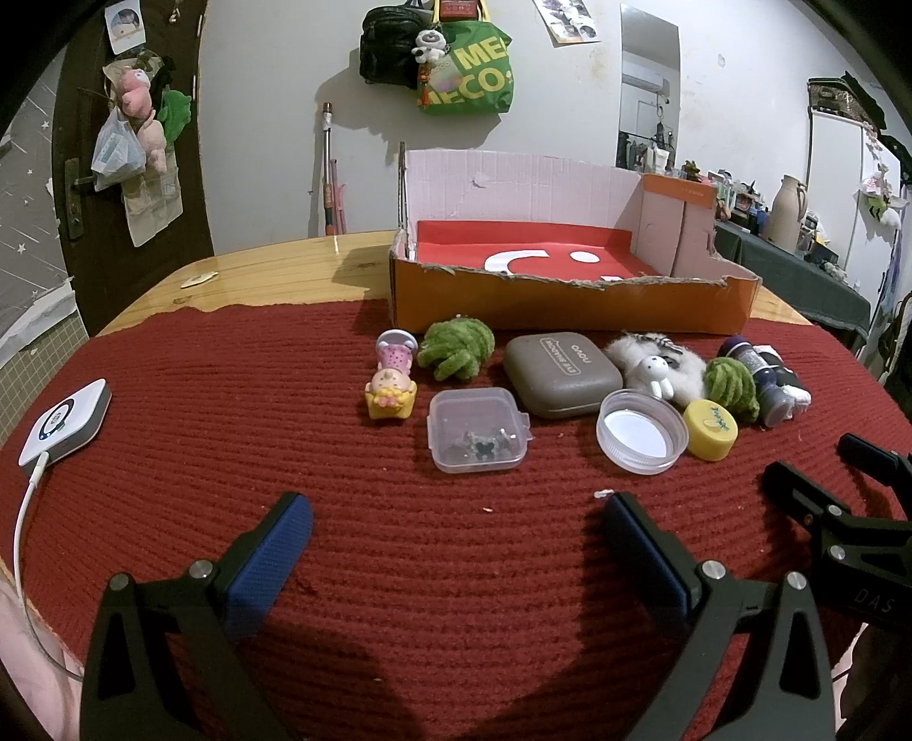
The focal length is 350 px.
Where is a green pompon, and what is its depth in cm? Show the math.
Pixel: (457, 346)
Opposite edges: (434, 376), (477, 319)
Apparent span = √((477 - 434)² + (376 - 319)²) = 71 px
True span ≈ 3.5 cm
Depth = focal length · true span / apparent span = 350 · 3.5 / 71 = 17.3 cm
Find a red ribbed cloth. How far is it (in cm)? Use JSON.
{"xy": [426, 613], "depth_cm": 8.5}
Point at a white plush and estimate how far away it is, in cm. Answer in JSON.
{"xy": [628, 351], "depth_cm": 16.8}
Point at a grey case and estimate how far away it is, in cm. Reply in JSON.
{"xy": [558, 374], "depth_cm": 14.4}
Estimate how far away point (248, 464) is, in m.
0.126
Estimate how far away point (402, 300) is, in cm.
18.6
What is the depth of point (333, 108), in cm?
92.3
